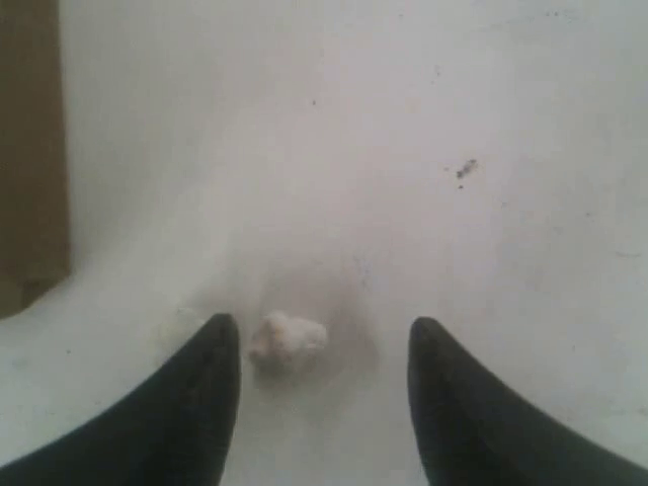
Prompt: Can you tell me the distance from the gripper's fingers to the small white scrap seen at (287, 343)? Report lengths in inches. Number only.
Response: 0.8

